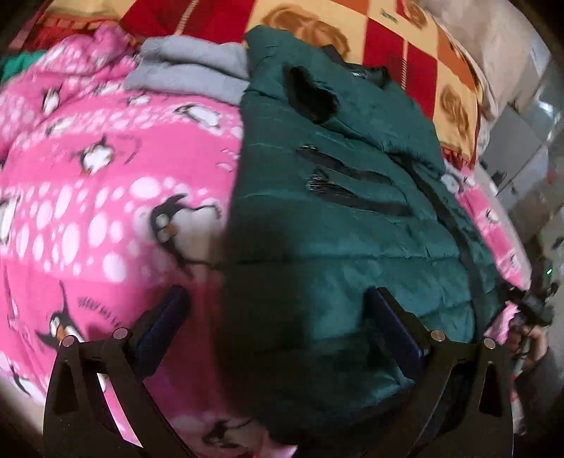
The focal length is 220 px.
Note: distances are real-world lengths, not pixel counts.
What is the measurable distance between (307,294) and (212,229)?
6.8 cm

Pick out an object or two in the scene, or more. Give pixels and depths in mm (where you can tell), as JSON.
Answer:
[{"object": "pink penguin blanket", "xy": [88, 197]}, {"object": "grey garment", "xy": [190, 70], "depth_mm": 239}, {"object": "checked quilt", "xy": [423, 53]}, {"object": "green puffy jacket", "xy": [335, 218], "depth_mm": 124}]

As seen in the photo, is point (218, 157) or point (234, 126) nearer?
point (218, 157)

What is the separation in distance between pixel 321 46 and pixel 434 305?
0.499 m

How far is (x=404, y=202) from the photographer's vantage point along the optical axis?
0.170m

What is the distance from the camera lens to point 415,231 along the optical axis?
0.464 ft

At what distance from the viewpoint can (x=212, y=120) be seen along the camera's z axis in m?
0.193

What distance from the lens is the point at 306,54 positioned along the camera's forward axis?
0.954ft

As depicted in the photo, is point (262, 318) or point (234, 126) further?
point (234, 126)

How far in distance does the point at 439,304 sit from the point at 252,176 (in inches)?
6.00

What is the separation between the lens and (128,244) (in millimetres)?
95

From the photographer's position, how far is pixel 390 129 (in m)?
0.264

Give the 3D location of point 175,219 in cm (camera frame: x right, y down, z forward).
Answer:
(-5.9, -0.7, 11.4)

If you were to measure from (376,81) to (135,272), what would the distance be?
1.713ft

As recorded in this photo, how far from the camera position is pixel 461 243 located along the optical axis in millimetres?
179

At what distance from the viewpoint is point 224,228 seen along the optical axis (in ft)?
0.423

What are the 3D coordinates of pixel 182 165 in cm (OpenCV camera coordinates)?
(-6.9, -4.7, 13.9)

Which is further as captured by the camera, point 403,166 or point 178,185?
point 403,166
